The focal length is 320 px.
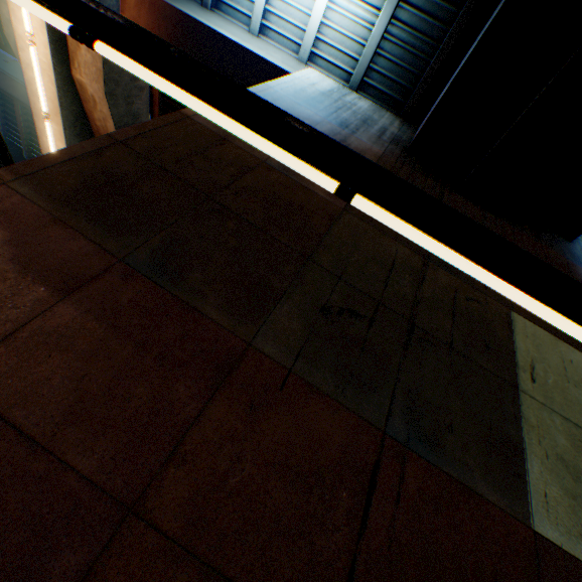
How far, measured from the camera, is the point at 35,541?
6.08ft

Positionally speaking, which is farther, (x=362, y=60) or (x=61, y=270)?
(x=362, y=60)

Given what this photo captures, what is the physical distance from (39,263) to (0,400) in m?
1.23

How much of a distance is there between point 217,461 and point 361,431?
1.30 m

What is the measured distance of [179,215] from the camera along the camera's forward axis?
3.80 m

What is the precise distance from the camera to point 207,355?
2.88 m

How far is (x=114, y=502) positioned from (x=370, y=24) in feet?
36.8

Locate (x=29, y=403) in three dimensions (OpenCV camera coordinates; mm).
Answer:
(-1806, 772, 2213)

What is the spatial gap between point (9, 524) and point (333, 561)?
79.9 inches

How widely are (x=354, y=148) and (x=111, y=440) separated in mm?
6665

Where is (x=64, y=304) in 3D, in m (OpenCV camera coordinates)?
(-1.92, 0.11, 2.70)

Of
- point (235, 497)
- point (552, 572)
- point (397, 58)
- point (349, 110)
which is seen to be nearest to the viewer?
point (235, 497)

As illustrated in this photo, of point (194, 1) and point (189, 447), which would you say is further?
point (194, 1)

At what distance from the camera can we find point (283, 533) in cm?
230

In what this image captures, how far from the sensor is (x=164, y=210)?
12.3ft

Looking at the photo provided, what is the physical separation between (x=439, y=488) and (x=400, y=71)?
33.2ft

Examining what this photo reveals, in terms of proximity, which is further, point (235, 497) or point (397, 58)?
point (397, 58)

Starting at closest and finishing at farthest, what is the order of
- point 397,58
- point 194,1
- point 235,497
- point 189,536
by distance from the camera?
1. point 189,536
2. point 235,497
3. point 397,58
4. point 194,1

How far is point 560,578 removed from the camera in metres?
2.80

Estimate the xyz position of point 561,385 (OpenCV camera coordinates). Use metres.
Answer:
(3.54, 1.23, 4.35)

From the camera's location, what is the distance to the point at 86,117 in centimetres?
1201

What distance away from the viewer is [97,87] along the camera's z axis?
1053cm

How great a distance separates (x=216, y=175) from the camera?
4542 millimetres
